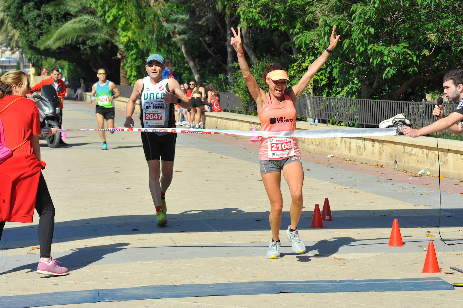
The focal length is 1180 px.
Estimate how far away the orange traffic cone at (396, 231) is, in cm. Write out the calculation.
Endpoints: (395, 219), (395, 246)
Real size: about 27.3 cm
Size in the image = 246 - 219 = 27 px
Distance = focal length * real size / size in the image = 1180 * 27.3 / 27 = 1193.1 cm
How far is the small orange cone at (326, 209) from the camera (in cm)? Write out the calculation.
Endpoints: (325, 198), (330, 221)
Real size: about 27.7 cm
Size in the image = sqrt((330 - 325)^2 + (221 - 198)^2) = 24 px
Distance = focal length * real size / size in the image = 1180 * 27.7 / 24 = 1361.9 cm
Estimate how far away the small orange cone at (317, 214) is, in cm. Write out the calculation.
Endpoints: (317, 203), (312, 227)
Real size: about 28.1 cm
Size in the image = sqrt((317 - 312)^2 + (227 - 203)^2) = 25 px
Distance = focal length * real size / size in the image = 1180 * 28.1 / 25 = 1326.3 cm
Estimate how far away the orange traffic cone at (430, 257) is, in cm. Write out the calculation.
Endpoints: (431, 241), (431, 273)
Real size: about 26.7 cm
Size in the image = 273 - 241 = 32 px
Distance = focal length * real size / size in the image = 1180 * 26.7 / 32 = 984.6 cm
